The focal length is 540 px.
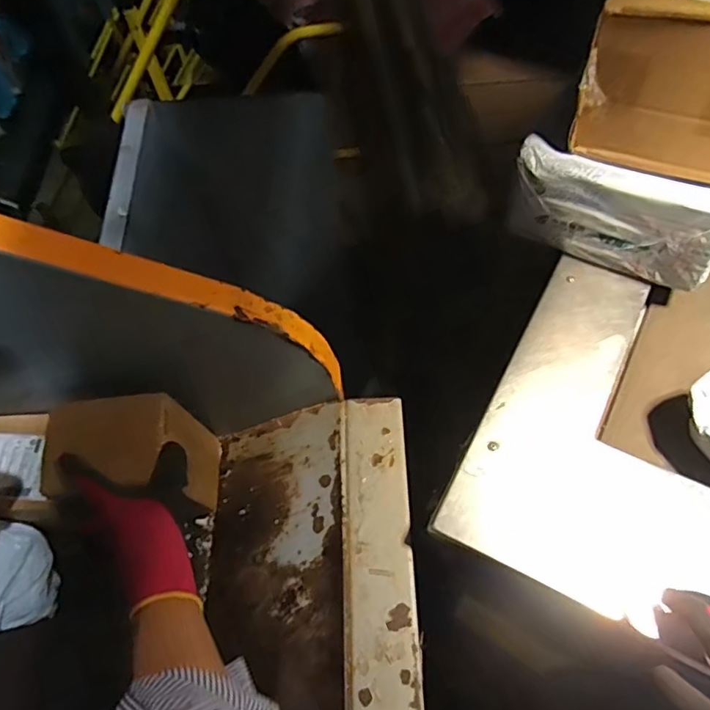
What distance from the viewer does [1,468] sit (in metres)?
0.598

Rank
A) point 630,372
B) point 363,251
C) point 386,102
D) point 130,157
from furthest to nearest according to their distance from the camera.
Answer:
point 363,251
point 386,102
point 130,157
point 630,372

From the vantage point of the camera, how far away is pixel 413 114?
4.414ft

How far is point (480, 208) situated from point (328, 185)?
43.3 centimetres

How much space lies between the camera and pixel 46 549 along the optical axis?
1.934ft

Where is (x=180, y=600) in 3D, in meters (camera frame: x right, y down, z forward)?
(-0.132, 0.186, 0.389)

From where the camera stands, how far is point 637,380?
585 mm

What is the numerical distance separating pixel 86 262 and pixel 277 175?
1.102 metres

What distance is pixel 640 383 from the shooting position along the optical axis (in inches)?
22.99

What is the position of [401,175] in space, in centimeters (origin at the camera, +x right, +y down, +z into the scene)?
(12.2, -45.3, 144.0)

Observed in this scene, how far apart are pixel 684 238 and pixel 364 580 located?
1.555 feet

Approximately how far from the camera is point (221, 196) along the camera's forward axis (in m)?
1.423

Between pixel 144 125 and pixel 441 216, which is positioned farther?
pixel 441 216

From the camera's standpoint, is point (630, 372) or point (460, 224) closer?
point (630, 372)

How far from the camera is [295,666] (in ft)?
1.579

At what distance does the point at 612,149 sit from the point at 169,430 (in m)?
0.533

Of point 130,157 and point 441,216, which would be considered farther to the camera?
point 441,216

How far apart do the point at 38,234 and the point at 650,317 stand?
631mm

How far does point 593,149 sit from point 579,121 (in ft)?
0.104

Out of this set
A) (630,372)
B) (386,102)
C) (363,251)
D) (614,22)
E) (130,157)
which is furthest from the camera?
(363,251)

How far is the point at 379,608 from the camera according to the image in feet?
1.601

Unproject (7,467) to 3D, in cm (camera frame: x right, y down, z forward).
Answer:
(-38.9, 13.0, 59.8)

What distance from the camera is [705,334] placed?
2.042 ft
